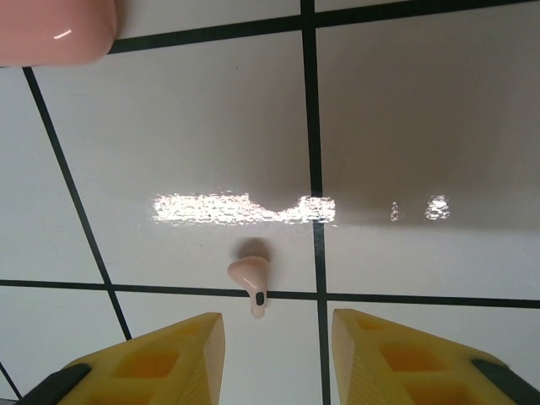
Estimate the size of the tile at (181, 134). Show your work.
Physical size: about 9.4 cm
Opposite edges: (167, 49), (208, 287)
Size in the image = sqrt((208 - 167)^2 + (287 - 49)^2) = 242 px
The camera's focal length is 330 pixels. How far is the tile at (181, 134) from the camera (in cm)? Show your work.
Distance from the camera = focal length * physical size / size in the image = 330 * 9.4 / 242 = 12.8 cm
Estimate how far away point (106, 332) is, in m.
0.17
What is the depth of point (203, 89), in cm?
10.9
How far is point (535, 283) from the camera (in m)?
0.12
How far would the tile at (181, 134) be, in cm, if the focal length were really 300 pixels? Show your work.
Distance from the camera = focal length * physical size / size in the image = 300 * 9.4 / 242 = 11.7 cm
